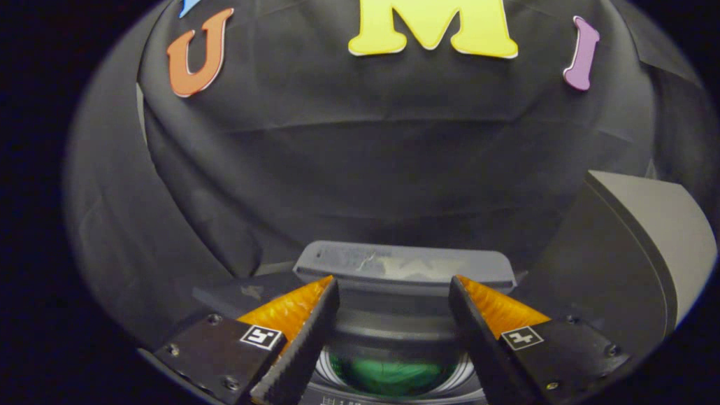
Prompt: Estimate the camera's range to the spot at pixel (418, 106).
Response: Estimated at 43.1 centimetres.

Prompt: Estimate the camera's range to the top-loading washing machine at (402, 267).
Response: Estimated at 29.3 centimetres.

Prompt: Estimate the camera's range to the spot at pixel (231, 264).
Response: Estimated at 90.4 centimetres.

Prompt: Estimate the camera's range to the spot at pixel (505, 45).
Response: Estimated at 27.5 centimetres.

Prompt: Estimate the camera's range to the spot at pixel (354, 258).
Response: Estimated at 31.7 centimetres.

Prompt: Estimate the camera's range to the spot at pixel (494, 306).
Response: Estimated at 9.5 centimetres.

